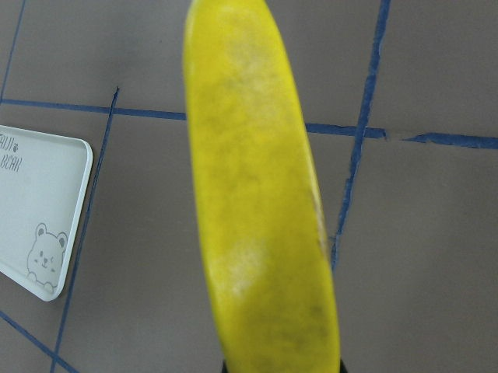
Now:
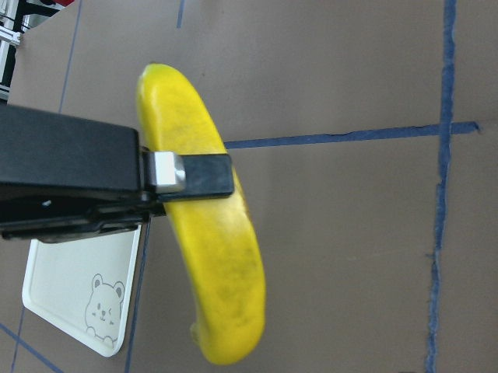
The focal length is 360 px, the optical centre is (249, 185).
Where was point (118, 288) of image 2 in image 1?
[61, 239]
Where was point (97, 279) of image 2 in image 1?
[41, 228]
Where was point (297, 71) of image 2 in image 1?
hidden
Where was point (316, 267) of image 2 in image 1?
hidden
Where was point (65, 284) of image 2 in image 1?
[9, 230]
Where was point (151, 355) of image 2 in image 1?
[88, 302]
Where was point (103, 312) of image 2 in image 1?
[45, 260]
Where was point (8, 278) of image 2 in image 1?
out of view
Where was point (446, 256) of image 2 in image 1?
[343, 239]
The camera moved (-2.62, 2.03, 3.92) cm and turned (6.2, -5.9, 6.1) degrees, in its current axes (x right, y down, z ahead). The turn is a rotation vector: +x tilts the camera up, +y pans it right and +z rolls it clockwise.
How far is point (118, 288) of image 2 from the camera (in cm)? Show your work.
Same point in image 1: (61, 239)
Lens distortion: small
Corrected for the turn = (61, 239) rotated by (-6.2, 5.9, -6.1) degrees = (111, 294)
Disparity in x = 111 - 118 = -7 px, too small to triangulate
Estimated depth: about 56.7 cm
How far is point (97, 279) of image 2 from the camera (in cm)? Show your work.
Same point in image 1: (41, 228)
Lens distortion: small
Corrected for the turn = (41, 228) rotated by (-6.2, 5.9, -6.1) degrees = (91, 284)
Disparity in x = 91 - 97 = -6 px, too small to triangulate
Estimated depth: about 60.9 cm
